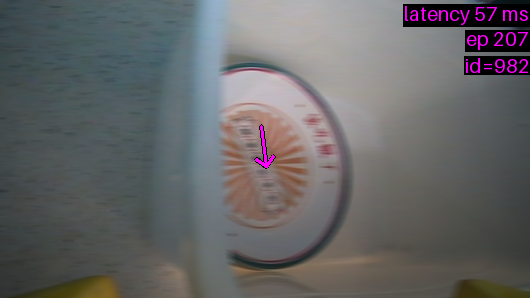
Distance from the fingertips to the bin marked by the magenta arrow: 21.5 cm.
